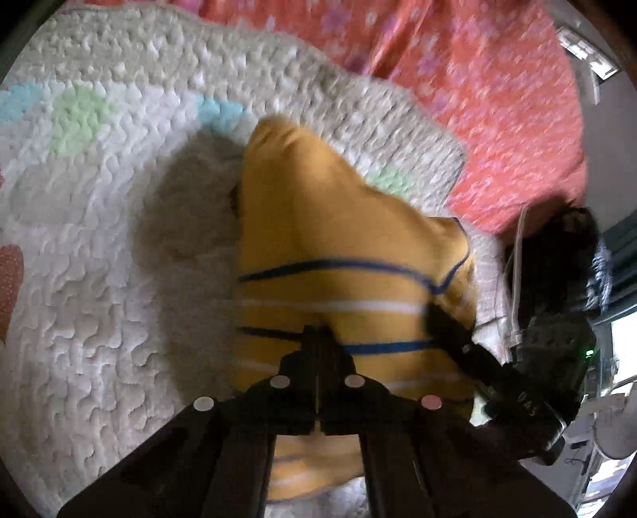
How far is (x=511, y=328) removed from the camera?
54.9 centimetres

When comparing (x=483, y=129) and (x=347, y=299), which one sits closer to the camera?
(x=347, y=299)

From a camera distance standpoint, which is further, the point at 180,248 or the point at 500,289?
the point at 500,289

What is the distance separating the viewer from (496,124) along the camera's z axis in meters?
0.294

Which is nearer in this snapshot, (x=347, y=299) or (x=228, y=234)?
(x=347, y=299)

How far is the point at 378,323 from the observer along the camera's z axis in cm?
12.5

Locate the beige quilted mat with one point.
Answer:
[99, 239]

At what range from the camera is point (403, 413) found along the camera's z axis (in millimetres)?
63

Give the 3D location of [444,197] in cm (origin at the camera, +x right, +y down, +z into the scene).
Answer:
(22.2, -12.4, 37.6)

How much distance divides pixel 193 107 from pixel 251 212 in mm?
149

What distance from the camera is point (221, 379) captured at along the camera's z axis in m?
0.160

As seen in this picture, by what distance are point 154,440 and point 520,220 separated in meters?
0.915

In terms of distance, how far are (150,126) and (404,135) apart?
30.2 centimetres

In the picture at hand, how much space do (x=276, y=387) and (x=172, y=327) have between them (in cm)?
12.5

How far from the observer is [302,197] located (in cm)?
14.3

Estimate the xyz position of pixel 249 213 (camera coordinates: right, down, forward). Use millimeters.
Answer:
(-48, -39, 166)

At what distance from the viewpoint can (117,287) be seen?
0.144 m

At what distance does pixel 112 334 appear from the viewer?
12.9cm
